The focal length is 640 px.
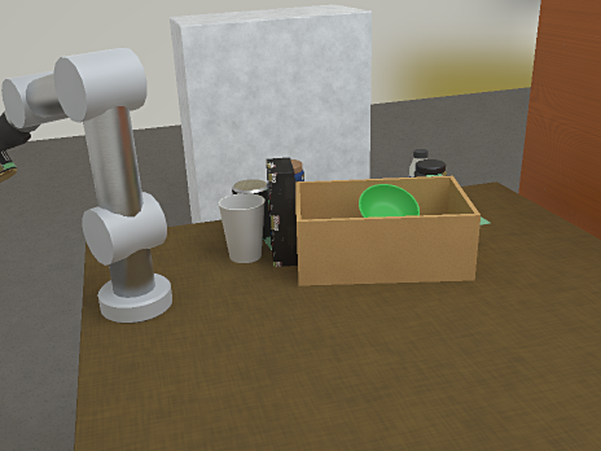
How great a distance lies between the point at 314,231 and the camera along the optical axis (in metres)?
1.06

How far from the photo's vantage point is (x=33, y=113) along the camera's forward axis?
1.14m

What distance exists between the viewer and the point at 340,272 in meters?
1.09

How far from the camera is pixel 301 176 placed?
1.31 metres

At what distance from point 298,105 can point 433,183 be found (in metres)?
1.40

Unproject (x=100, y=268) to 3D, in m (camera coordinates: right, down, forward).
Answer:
(-0.378, 0.082, 1.188)

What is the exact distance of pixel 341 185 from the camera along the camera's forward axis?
4.057ft

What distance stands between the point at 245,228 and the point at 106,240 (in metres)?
0.28

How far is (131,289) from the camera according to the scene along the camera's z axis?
1.00 metres

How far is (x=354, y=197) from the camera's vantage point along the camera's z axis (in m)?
1.25

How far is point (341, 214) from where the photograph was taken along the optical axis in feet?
4.13

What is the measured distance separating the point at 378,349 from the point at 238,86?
172.5cm

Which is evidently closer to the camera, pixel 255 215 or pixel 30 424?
pixel 255 215

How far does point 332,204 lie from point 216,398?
20.90 inches

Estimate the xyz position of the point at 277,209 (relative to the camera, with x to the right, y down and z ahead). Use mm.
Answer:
(-40, -29, 1127)

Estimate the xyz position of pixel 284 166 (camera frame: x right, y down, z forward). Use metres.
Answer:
(-0.029, -0.104, 1.135)

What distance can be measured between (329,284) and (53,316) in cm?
190.3

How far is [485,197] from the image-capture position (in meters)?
1.46

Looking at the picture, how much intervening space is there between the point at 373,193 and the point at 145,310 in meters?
0.46
